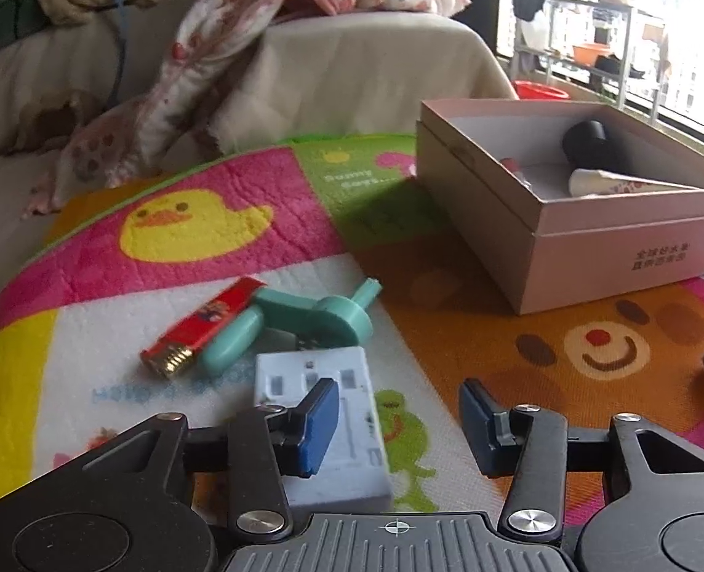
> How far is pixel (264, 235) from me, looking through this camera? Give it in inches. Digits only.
12.5
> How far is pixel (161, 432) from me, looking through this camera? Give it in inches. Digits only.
3.4
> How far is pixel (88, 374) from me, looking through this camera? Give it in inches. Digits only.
8.1
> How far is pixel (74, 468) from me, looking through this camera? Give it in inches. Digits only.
2.7
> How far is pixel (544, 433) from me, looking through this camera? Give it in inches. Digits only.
3.4
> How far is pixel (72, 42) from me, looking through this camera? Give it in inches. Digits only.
31.4
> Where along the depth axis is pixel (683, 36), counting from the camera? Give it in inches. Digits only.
65.0
